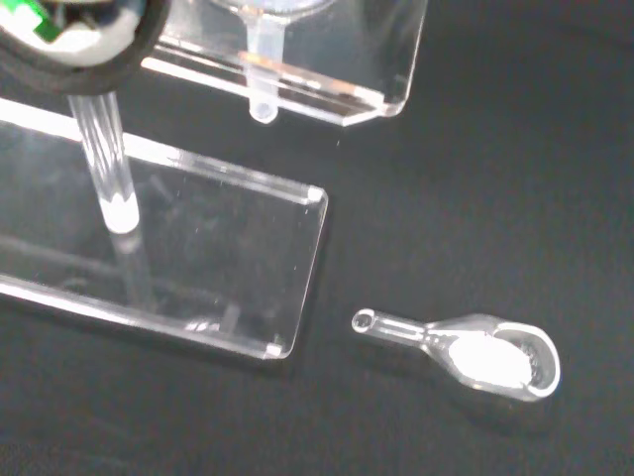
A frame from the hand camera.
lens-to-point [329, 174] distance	34.8 centimeters
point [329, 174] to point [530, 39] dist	18.9 centimeters
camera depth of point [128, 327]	29.0 centimeters
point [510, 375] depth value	30.9 centimeters
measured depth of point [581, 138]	39.4 centimeters
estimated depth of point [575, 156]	38.7 centimeters
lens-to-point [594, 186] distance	37.9 centimeters
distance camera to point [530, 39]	42.3 centimeters
